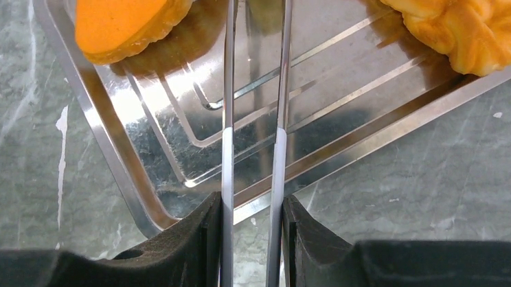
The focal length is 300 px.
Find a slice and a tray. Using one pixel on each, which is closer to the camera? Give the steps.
Slice: pixel (122, 24), depth ~ 19.8 cm
Tray: pixel (375, 85), depth ~ 21.9 cm
Comparison: 19.8 < 21.9
Answer: slice
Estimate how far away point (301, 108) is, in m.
0.22
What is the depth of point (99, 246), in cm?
23.8
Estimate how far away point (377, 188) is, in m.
0.22
